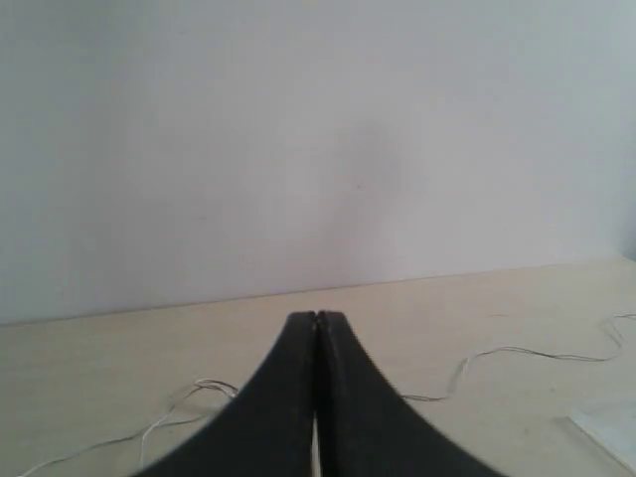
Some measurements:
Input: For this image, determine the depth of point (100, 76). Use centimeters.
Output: 56.8 cm
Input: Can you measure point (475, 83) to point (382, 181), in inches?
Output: 8.4 in
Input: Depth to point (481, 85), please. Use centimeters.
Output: 77.5 cm
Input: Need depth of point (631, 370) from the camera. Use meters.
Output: 0.597 m
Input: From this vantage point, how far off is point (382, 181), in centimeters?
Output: 75.7 cm
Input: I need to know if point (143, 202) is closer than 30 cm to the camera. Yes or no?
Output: No
